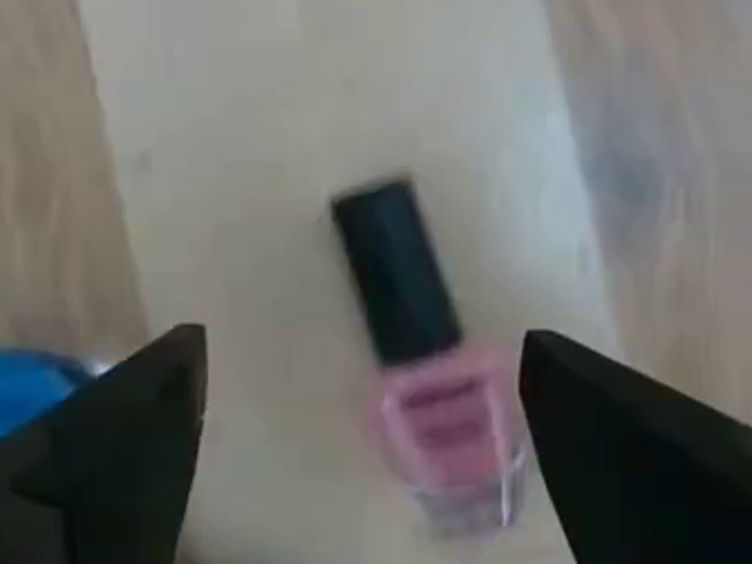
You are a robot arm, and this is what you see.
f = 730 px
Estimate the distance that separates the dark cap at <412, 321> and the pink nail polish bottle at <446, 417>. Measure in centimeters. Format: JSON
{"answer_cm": 1.9}

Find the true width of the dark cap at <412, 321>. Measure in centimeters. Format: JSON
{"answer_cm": 1.6}

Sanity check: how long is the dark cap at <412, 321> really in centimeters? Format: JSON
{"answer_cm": 3.4}

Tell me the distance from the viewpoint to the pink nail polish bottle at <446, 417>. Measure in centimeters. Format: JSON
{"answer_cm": 13.8}

